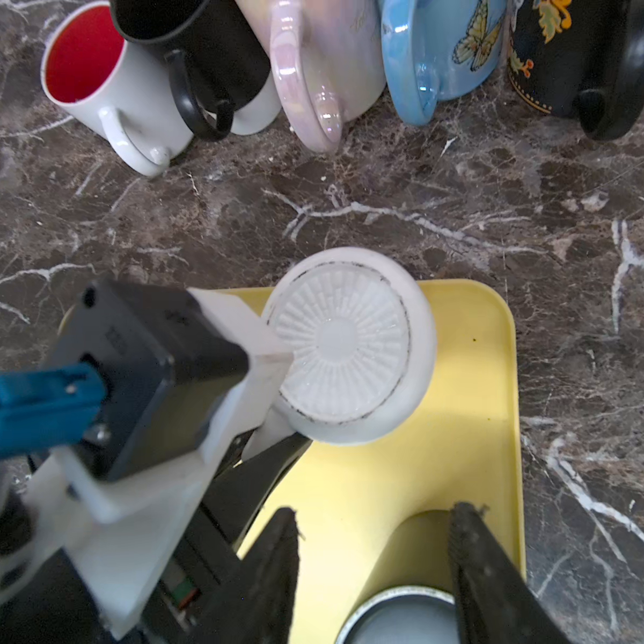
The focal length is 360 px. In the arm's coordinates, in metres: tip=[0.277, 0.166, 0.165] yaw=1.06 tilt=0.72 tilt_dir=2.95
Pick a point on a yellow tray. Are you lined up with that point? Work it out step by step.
Yellow tray: at (447, 459)
Where the gripper would land, going straight down: (431, 450)
Gap right in the image ≈ 0.011 m
Gap up in the image ≈ -0.004 m
Image right, in the arm's axes = (cos(yaw), sin(yaw)) = (cos(1.06), sin(1.06)) = (0.489, 0.872)
Image up, in the arm's axes = (-sin(yaw), cos(yaw)) = (-0.872, 0.489)
Move = gap right * image right + gap up * image up = 0.011 * (0.489, 0.872) + (-0.004) * (-0.872, 0.489) = (0.009, 0.008) m
Goal = tip + move = (0.277, 0.166) + (0.009, 0.008) = (0.286, 0.174) m
Length of the move = sqrt(0.009^2 + 0.008^2) = 0.012 m
Lined up (within 0.02 m)? 0.012 < 0.02, so yes
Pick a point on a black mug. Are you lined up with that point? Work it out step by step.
Black mug: at (197, 34)
Where the gripper would land, going straight down: (431, 450)
Gap right in the image ≈ -0.129 m
Gap up in the image ≈ 0.245 m
Image right, in the arm's axes = (cos(yaw), sin(yaw)) = (cos(1.06), sin(1.06)) = (0.489, 0.872)
Image up, in the arm's axes = (-sin(yaw), cos(yaw)) = (-0.872, 0.489)
Move = gap right * image right + gap up * image up = -0.129 * (0.489, 0.872) + 0.245 * (-0.872, 0.489) = (-0.277, 0.007) m
Goal = tip + move = (0.277, 0.166) + (-0.277, 0.007) = (0.000, 0.173) m
Length of the move = sqrt((-0.277)^2 + 0.007^2) = 0.277 m
Lined up (within 0.02 m)? 0.277 >= 0.02, so no
